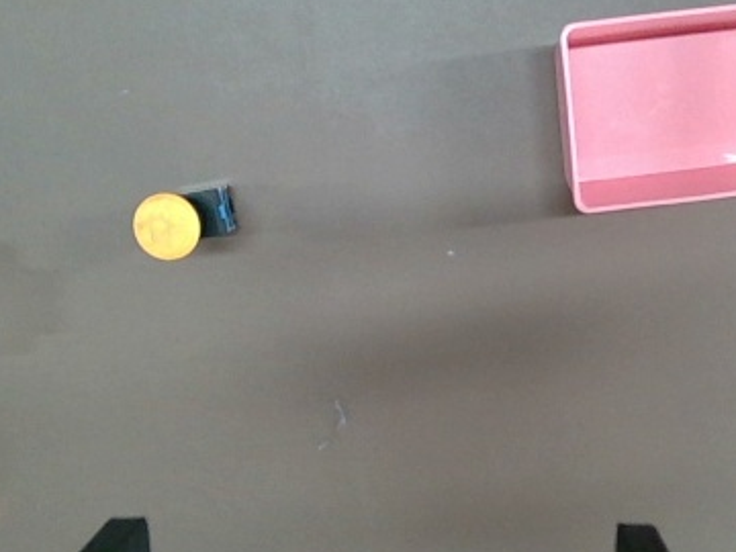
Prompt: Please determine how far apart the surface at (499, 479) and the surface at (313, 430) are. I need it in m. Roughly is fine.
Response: approximately 0.14 meters

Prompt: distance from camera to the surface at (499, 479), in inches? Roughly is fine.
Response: approximately 22 inches

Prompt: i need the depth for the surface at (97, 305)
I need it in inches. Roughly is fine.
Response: approximately 22 inches

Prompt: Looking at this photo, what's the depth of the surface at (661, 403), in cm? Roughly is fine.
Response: approximately 55 centimeters

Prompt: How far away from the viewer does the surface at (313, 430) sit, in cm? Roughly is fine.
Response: approximately 57 centimeters

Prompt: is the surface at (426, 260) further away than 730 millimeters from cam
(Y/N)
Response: N

